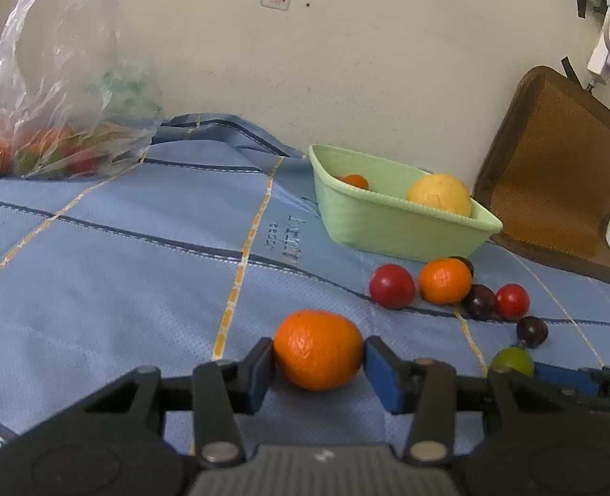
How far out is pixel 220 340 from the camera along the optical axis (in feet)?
0.548

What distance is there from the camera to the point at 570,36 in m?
0.356

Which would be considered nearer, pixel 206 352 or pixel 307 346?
pixel 307 346

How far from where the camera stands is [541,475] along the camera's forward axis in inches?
1.61

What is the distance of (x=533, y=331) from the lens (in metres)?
0.209

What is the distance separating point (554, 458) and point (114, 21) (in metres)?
0.406

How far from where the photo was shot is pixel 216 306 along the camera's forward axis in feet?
0.612

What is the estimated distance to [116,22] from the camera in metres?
0.255

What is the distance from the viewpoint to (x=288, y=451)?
6.0 centimetres

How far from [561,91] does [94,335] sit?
0.599m

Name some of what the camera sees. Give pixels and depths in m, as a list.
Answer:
- blue cloth (79, 280): 0.174 m
- mandarin (318, 349): 0.132 m

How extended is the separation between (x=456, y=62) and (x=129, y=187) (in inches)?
16.52

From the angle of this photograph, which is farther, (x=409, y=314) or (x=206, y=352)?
(x=409, y=314)

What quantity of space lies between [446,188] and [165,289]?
0.250 meters

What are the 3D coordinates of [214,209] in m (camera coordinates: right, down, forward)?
(-0.074, -0.032, 0.284)

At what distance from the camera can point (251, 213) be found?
29.5 centimetres

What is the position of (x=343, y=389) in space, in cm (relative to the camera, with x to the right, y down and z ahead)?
(1.8, 6.7, 15.7)

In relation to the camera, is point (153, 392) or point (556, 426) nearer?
point (556, 426)
